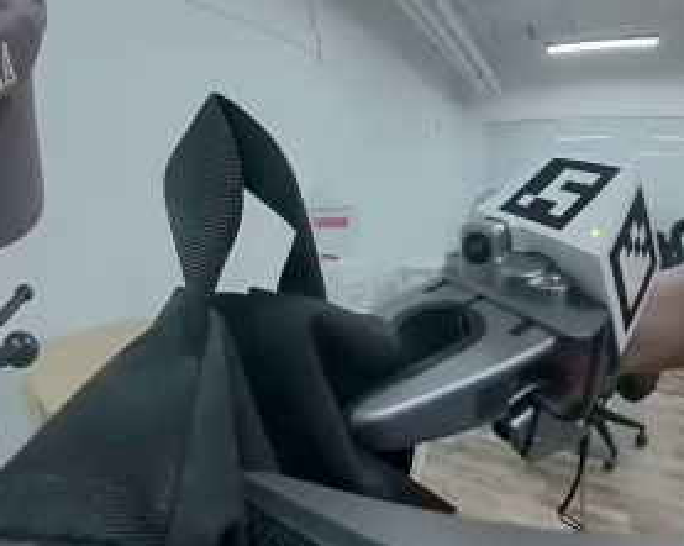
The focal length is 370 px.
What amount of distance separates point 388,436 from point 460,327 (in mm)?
81

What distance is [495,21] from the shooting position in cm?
412.7

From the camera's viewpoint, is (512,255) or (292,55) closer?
(512,255)

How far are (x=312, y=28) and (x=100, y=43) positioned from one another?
1506 millimetres

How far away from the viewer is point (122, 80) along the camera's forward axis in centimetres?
114.9

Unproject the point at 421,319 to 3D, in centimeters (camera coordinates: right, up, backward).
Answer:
(4.6, -2.7, -22.6)

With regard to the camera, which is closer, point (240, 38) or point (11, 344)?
point (11, 344)

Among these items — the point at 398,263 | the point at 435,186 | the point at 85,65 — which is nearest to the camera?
the point at 85,65

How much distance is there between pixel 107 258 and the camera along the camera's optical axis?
1.151 metres

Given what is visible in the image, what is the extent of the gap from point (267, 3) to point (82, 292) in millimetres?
1858

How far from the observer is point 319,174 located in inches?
90.20

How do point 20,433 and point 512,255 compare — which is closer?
point 512,255

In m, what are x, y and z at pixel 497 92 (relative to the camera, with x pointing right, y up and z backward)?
(2.167, 2.305, -4.921)

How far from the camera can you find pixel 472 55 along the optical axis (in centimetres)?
381.8

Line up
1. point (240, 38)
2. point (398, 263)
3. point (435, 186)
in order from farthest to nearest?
point (435, 186) > point (398, 263) > point (240, 38)

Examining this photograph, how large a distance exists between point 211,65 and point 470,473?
222.3 cm

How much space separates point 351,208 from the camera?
211.7 cm

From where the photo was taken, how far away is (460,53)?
3729mm

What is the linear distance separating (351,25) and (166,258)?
2321 millimetres

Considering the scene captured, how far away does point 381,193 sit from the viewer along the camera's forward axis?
9.860 ft

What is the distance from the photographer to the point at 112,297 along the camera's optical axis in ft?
3.859

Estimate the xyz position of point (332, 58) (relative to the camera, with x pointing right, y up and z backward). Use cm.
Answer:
(1.4, 142.9, -238.5)

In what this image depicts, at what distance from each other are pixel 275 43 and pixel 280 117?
437 mm
